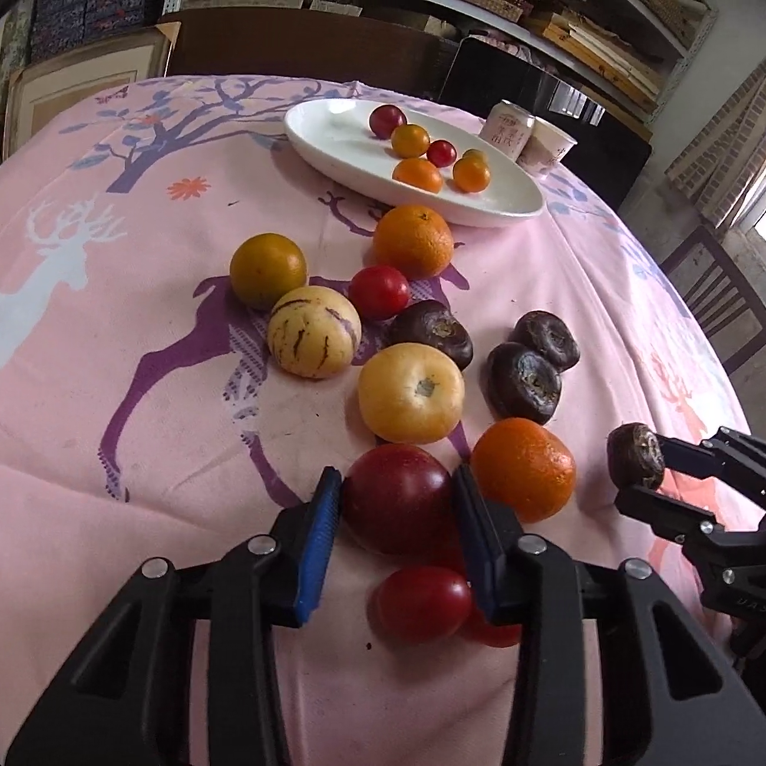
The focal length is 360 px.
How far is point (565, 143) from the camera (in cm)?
38.4
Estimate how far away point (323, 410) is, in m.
0.152
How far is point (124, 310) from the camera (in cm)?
14.1
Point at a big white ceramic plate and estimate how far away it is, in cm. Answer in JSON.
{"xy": [329, 134], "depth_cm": 29.3}
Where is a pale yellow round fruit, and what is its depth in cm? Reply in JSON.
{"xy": [313, 336], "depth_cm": 13.8}
